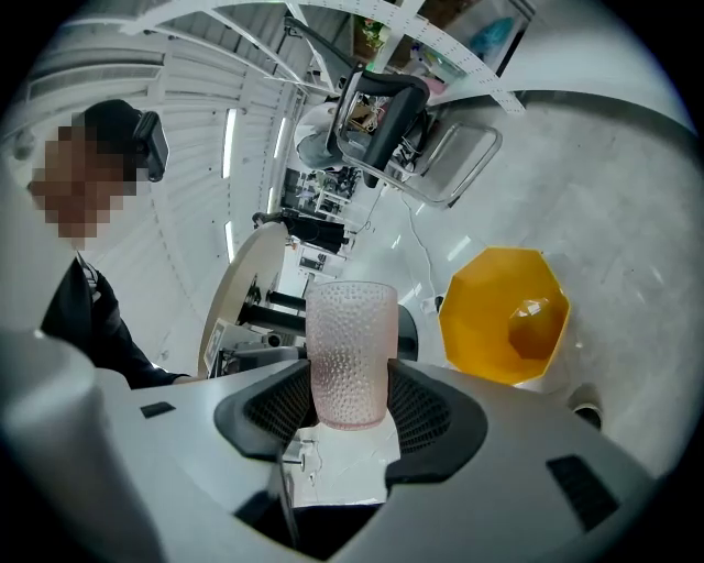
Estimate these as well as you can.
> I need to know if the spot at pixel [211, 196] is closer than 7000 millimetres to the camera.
Yes.
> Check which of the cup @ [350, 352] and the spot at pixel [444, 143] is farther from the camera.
The spot at pixel [444, 143].
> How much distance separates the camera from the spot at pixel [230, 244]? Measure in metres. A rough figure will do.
Roughly 3.73 metres.
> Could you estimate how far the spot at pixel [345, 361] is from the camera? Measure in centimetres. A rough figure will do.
Roughly 9 centimetres.
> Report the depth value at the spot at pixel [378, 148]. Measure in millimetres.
Roughly 614 millimetres.
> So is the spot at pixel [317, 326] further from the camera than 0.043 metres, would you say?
Yes.
